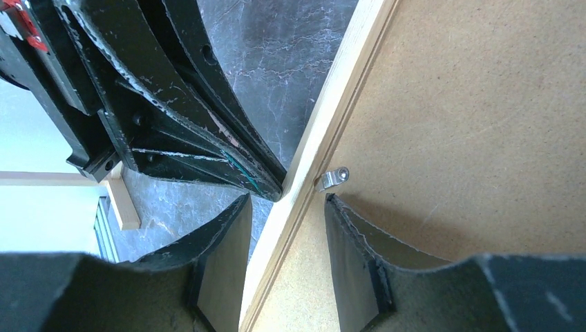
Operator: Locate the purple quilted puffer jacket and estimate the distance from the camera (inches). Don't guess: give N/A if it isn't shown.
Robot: N/A
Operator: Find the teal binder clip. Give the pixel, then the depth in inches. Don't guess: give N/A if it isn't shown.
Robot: N/A
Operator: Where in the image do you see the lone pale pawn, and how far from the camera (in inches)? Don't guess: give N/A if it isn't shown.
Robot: N/A
Operator: is the hardboard at [470, 104] closer than 10 inches to the camera
(Y/N)
Don't guess: give N/A if it isn't shown.
Robot: Y
Operator: Which is farther away in this picture, pixel [366, 51] or pixel [34, 219]?
Robot: pixel [34, 219]
